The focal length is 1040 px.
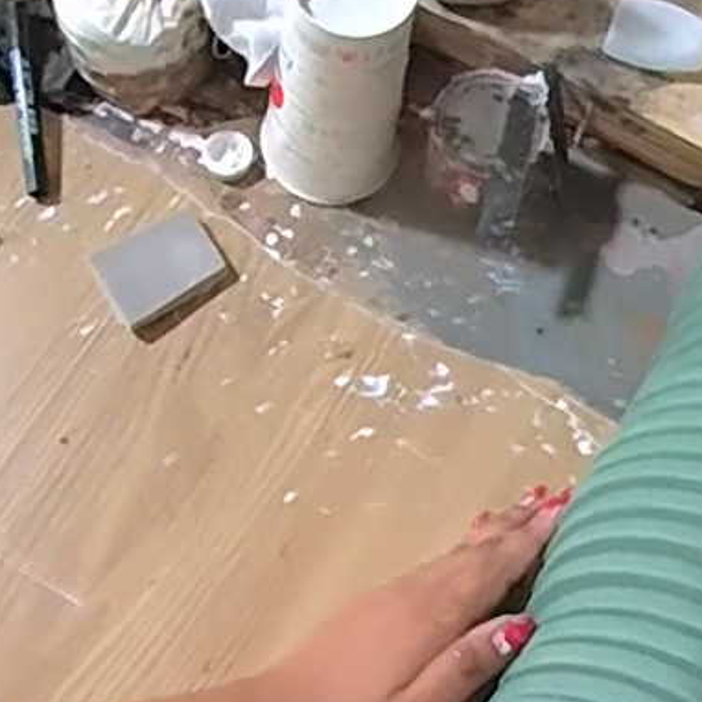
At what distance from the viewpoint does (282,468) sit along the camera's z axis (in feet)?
1.895

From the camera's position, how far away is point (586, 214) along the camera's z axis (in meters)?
0.633

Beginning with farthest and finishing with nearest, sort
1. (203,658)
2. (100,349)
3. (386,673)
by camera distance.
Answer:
(100,349)
(203,658)
(386,673)

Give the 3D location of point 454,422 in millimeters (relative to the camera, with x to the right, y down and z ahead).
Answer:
(57, 39, 590)

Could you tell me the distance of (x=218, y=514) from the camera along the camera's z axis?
1.863ft

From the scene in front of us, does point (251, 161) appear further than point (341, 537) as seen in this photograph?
Yes

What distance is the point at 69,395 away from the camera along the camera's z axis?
0.588 metres

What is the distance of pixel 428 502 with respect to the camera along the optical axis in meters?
0.573

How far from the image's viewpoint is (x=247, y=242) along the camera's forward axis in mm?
621

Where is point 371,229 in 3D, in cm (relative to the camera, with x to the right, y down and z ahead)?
(1.2, -7.4, 63.1)

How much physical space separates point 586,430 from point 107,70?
35.7cm

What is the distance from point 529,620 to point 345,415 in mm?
159

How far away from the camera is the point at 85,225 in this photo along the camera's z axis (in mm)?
626

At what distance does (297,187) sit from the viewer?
2.062 feet

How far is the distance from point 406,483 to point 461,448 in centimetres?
3.6

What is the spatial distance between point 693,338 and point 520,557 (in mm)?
134

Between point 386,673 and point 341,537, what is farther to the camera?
point 341,537

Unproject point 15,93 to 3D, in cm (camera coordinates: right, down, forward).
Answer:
(-20.8, -15.9, 62.8)

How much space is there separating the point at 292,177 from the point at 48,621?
0.924 ft

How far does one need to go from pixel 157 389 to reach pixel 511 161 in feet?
0.770

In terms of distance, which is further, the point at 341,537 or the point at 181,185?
the point at 181,185

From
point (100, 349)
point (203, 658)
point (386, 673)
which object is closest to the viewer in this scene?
point (386, 673)

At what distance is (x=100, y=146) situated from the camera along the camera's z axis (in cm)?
64.2
